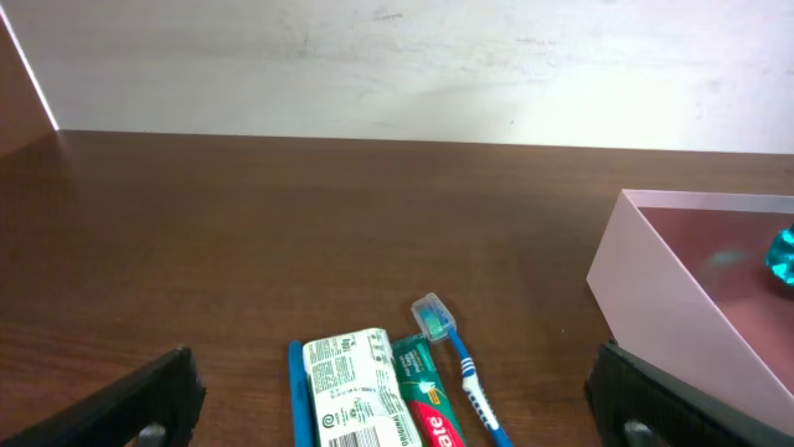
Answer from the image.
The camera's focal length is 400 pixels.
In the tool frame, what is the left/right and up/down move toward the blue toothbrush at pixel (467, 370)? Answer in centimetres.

4.6 centimetres right / 13.3 centimetres down.

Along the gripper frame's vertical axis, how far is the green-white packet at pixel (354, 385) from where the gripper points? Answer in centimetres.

11.5 centimetres down.

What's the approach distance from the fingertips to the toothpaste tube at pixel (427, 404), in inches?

3.9 inches.

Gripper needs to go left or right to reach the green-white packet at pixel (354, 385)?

Left.

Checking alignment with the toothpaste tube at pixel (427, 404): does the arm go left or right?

Right.

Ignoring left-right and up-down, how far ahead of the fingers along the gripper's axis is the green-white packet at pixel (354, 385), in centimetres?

9.9 centimetres.

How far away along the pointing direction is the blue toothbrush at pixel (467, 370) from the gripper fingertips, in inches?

5.0 inches.

